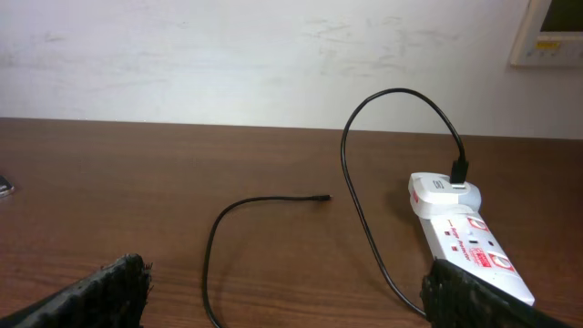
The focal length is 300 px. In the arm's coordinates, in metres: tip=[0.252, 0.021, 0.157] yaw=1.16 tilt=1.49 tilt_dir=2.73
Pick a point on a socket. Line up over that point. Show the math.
Socket: at (465, 241)
Spot straight below the gripper: below the picture
Offset right in the picture ≈ 0.185 m
Offset up in the picture ≈ 0.169 m
Picture right, in the arm's axes = (cos(yaw), sin(yaw)) = (cos(1.16), sin(1.16)) = (0.399, 0.917)
Picture up, in the arm's axes = (-sin(yaw), cos(yaw)) = (-0.917, 0.399)
Move = offset right × picture right + offset up × picture up = 0.185 × (0.399, 0.917) + 0.169 × (-0.917, 0.399) = (-0.081, 0.237) m
Goal = tip + move = (0.252, 0.021) + (-0.081, 0.237) = (0.171, 0.258) m
Distance to move = √((-0.081)² + 0.237²) = 0.250 m
Lined up before the move (within 0.02 m)? 0.250 ≥ 0.02, so no
